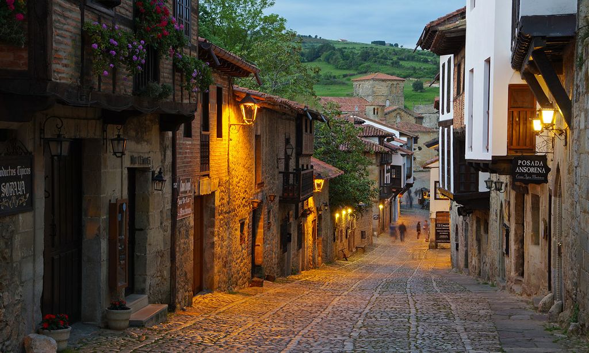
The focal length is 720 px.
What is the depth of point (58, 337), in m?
8.500
